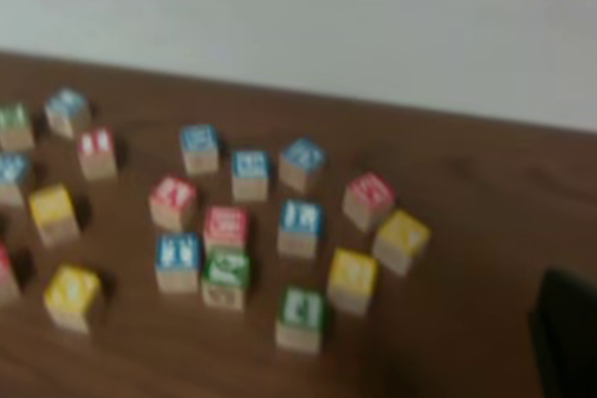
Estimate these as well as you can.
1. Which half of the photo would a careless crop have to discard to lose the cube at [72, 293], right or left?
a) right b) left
b) left
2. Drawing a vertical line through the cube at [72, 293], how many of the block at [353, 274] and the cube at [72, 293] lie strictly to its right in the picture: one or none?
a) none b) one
b) one
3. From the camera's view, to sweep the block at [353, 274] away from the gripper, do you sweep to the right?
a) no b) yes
b) yes
